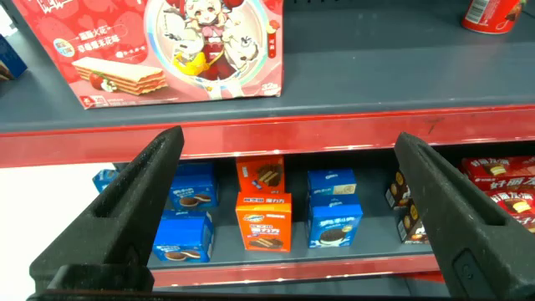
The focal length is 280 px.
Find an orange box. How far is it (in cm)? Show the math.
Pixel: (262, 209)
Opposite edges: (238, 221), (291, 222)
Size in pixels = sqrt((291 - 238)^2 + (222 - 221)^2) = 53 px
Real size ≈ 10.0 cm
Depth = focal length * real size / size in pixels = 280 * 10.0 / 53 = 52.8 cm
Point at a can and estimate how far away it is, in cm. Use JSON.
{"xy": [491, 16], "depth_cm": 39.1}
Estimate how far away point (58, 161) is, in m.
0.314
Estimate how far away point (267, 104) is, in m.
0.301
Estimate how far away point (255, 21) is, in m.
0.244
